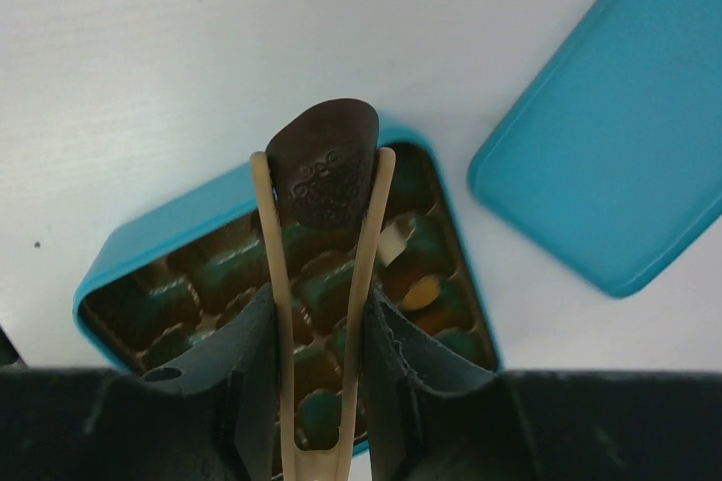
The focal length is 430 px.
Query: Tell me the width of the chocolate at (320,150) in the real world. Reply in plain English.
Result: Around 27 millimeters across.
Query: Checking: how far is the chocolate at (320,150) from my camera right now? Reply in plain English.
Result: Looks like 105 millimeters.
